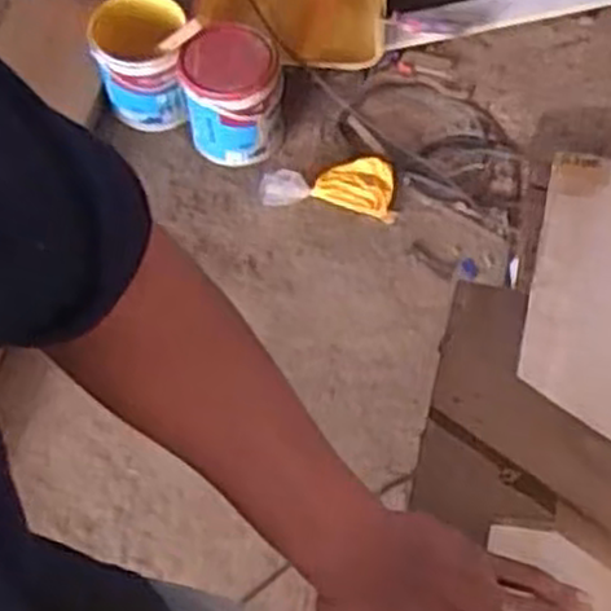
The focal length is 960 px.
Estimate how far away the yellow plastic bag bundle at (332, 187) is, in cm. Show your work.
Endpoints: (263, 175), (395, 194)
Physical size ≈ 25.5 cm
Apparent size = √((395 - 263)² + (194 - 175)²) = 133 px
Depth = focal length × physical size / apparent size = 960 × 25.5 / 133 = 184.1 cm
